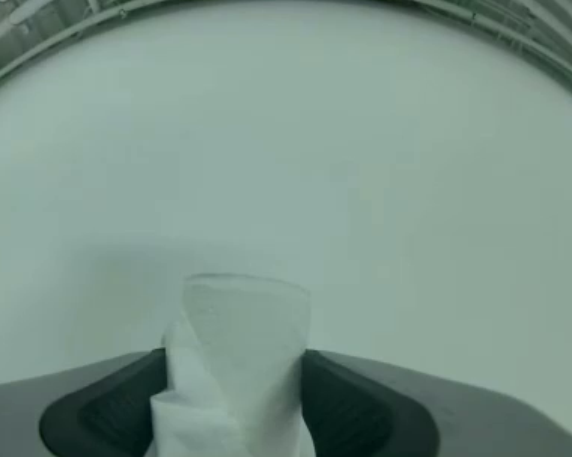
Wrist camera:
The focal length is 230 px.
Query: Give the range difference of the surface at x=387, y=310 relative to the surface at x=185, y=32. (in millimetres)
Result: around -345mm
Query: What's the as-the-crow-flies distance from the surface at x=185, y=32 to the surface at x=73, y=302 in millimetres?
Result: around 804mm
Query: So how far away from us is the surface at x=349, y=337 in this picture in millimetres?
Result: around 182mm
